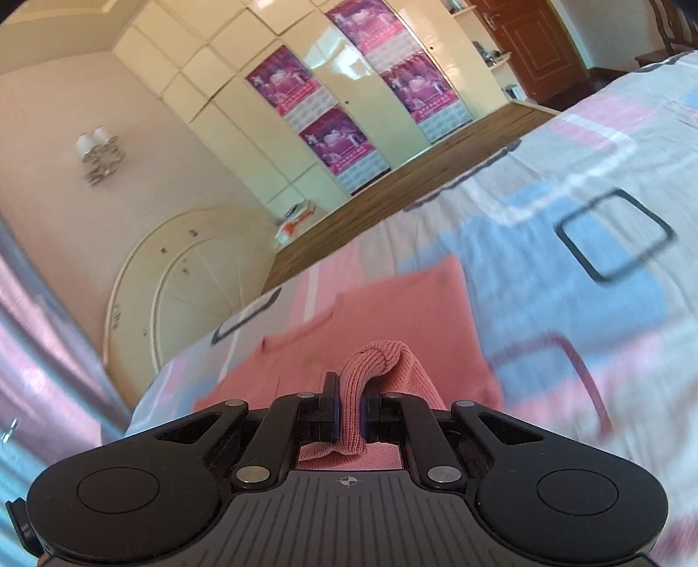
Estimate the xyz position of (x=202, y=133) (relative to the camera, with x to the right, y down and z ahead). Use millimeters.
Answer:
(-1180, -1360, 2134)

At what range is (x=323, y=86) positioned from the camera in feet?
6.404

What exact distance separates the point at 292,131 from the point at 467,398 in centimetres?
242.9

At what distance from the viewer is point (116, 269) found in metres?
1.210

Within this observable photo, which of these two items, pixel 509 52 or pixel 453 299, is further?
pixel 509 52

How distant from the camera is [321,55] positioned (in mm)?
1792

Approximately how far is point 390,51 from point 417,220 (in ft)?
6.788

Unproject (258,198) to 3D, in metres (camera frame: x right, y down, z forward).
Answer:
(-0.765, -0.880, 2.518)

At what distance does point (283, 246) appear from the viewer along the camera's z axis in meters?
2.350

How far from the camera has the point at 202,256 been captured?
1.668m

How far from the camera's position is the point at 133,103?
162.6cm

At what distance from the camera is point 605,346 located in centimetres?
18.8

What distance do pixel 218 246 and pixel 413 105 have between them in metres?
1.674

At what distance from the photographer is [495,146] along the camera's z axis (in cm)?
129.2

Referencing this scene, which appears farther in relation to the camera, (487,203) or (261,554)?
(487,203)

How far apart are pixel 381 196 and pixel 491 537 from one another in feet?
6.041

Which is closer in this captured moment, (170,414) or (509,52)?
(170,414)
